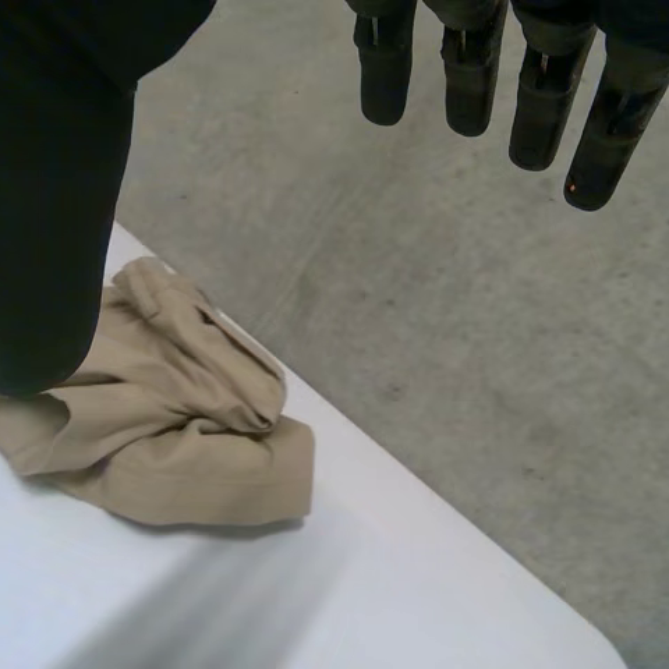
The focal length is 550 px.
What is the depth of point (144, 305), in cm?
48.6
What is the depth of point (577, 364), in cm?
67.3
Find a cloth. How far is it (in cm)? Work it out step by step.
Pixel: (167, 431)
Edges: (48, 480), (271, 360)
Size in the image = √((271 − 48)² + (480 − 360)²) = 253 px
True size ≈ 20.6 cm
Depth = focal length × true size / size in the image = 550 × 20.6 / 253 = 44.8 cm
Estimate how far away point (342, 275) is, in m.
0.754
